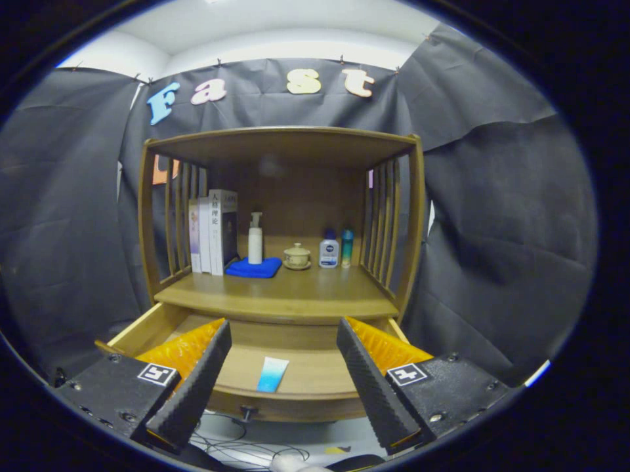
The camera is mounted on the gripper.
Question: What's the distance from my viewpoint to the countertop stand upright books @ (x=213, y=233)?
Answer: Approximately 0.528m

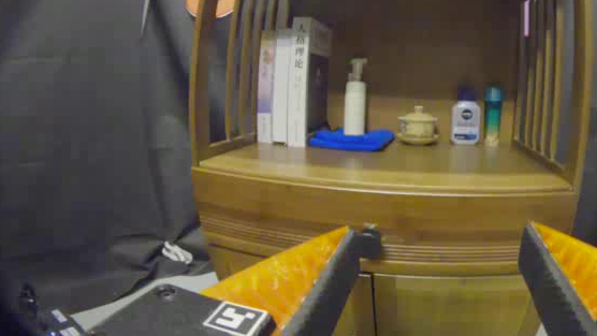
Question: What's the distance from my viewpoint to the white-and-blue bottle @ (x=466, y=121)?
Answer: Approximately 0.648m

